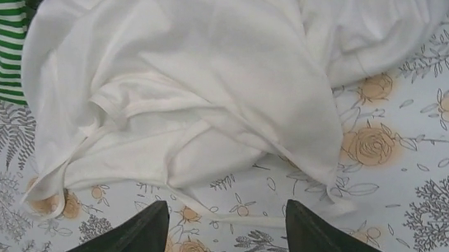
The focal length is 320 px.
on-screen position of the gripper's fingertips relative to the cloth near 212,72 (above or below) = below
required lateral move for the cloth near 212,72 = left
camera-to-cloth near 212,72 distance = 234 mm
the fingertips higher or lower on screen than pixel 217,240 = higher
